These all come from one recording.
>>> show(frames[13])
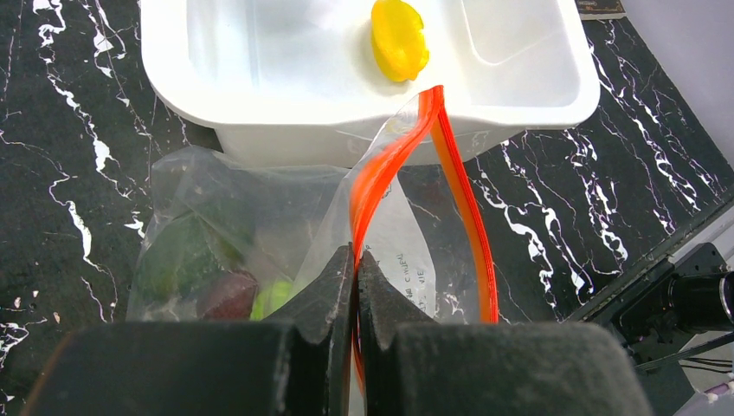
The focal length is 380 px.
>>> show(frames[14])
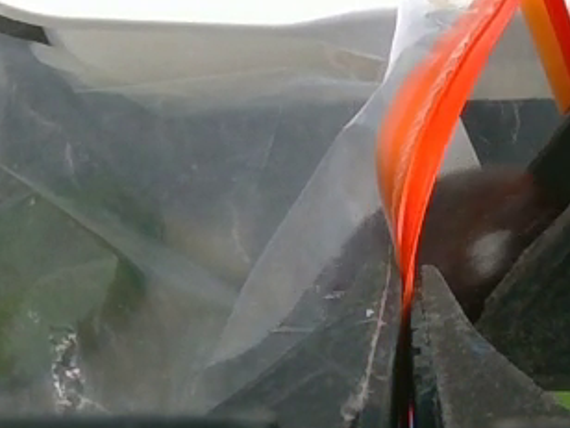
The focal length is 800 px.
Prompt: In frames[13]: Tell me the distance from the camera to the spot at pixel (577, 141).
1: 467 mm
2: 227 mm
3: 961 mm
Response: 1

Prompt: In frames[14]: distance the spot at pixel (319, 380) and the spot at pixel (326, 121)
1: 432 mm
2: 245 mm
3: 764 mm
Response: 2

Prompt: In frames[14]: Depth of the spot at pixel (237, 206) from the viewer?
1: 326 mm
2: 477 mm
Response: 1

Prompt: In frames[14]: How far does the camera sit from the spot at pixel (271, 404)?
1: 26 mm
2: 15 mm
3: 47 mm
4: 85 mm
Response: 4

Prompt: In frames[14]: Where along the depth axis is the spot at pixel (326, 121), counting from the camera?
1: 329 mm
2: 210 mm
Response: 1

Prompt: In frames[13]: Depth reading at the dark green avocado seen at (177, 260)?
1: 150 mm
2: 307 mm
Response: 2

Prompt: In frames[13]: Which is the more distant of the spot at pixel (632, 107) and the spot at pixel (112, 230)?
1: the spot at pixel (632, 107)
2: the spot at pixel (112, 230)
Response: 1

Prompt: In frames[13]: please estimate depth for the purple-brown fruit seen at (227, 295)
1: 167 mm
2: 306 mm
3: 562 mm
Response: 2

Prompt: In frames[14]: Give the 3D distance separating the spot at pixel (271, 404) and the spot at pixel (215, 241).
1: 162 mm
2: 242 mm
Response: 2

